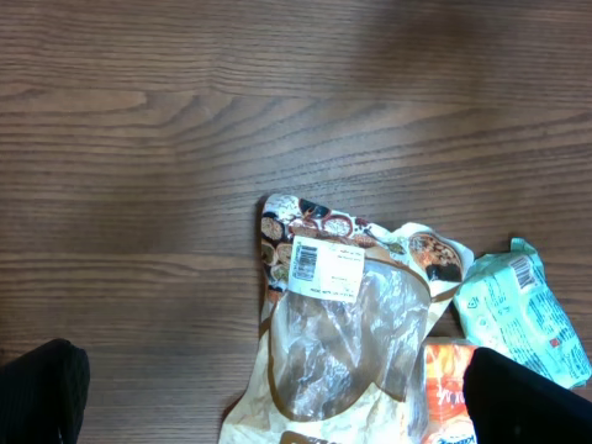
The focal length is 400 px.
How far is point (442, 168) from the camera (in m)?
0.323
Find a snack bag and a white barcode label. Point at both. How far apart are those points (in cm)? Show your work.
Snack bag: at (513, 318), depth ≈ 31.2 cm
White barcode label: at (327, 264), depth ≈ 27.0 cm
Difference across the image ≈ 16.0 cm
Depth difference = 31.2 - 27.0 = 4.2 cm
Total distance = sqrt(difference across the image^2 + depth difference^2) = sqrt(16.0^2 + 4.2^2) = 16.5 cm
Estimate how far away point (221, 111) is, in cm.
30.5
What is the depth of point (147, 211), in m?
0.303
